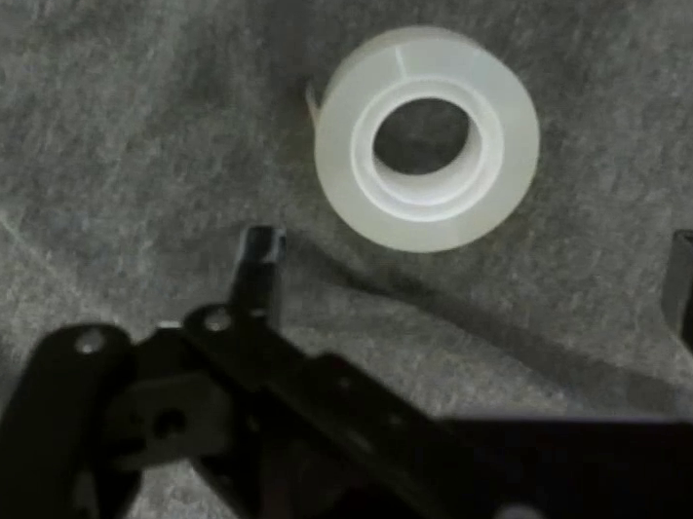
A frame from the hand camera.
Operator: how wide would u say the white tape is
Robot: About 0.056 metres.
